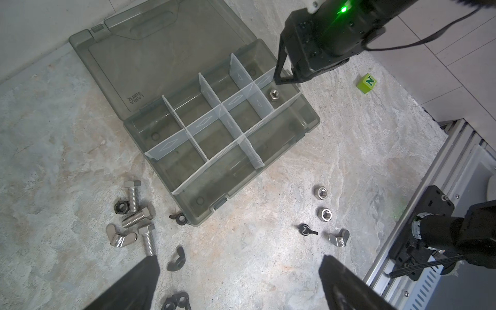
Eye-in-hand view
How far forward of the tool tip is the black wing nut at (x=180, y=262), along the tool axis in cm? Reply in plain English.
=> Estimated 13.4 cm.
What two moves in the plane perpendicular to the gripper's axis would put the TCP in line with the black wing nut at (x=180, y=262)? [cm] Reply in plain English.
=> The sideways and vertical offset from the gripper's axis to the black wing nut at (x=180, y=262) is 9.9 cm to the left and 18.5 cm down.
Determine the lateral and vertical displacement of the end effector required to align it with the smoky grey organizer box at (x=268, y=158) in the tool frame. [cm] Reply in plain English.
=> Move 6.2 cm to the right and 6.1 cm down.
